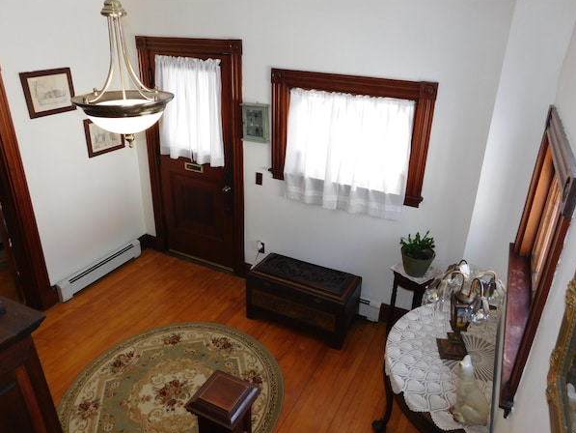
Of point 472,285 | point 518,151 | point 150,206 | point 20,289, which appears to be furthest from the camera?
point 150,206

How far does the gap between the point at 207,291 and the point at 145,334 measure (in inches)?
29.1

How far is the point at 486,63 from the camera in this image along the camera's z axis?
266cm

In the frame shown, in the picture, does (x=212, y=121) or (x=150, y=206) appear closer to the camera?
(x=212, y=121)

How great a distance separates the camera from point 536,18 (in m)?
2.32

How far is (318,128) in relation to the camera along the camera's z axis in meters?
3.33

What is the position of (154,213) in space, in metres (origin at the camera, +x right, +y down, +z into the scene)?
(-1.39, -0.04, 4.55)

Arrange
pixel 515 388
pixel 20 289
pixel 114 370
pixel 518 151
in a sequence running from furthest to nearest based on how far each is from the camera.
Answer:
1. pixel 20 289
2. pixel 114 370
3. pixel 518 151
4. pixel 515 388

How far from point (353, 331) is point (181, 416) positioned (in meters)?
1.50

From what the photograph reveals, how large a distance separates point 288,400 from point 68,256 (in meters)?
2.36

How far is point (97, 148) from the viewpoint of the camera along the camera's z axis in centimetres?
395

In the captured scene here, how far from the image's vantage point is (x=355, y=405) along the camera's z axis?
294 centimetres

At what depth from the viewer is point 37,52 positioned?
3287mm

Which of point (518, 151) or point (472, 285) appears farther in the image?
point (518, 151)

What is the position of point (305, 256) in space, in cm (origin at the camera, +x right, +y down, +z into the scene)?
(16, 36, 387)

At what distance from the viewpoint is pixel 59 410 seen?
285cm

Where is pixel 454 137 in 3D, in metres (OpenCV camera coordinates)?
(1.13, -0.53, 2.91)

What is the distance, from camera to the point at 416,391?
2.10 metres

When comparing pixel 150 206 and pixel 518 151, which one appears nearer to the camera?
pixel 518 151

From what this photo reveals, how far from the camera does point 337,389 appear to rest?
3075 mm

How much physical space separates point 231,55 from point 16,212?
208 cm

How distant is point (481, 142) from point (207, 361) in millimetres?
2492

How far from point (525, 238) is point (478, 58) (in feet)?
3.76
